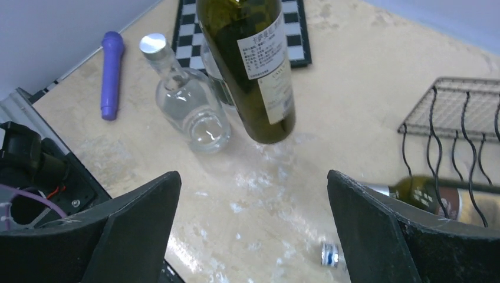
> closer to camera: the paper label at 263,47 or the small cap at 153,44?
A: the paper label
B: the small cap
A
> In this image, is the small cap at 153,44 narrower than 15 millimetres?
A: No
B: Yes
A
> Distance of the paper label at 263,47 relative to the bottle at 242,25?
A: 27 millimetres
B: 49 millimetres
A
